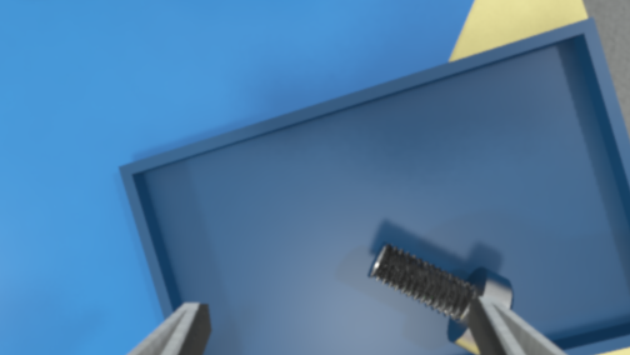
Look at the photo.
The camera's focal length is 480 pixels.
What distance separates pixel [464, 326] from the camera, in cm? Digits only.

21.1

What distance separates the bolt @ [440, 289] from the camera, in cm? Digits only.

21.8

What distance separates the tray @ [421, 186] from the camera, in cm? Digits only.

24.1

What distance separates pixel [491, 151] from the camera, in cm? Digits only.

23.5

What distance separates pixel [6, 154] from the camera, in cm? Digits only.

27.4

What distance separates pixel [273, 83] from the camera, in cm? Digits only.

25.1

